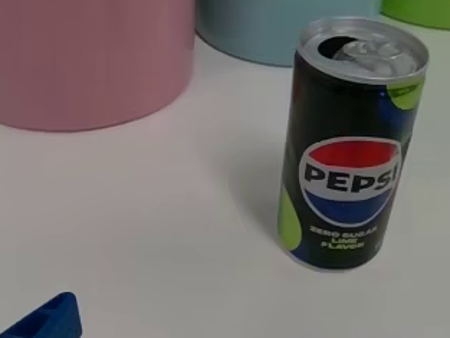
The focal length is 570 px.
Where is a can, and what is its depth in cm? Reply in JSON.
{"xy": [354, 102], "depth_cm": 20.7}
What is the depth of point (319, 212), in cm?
24.1
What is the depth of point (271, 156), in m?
0.329
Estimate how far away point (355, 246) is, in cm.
25.3
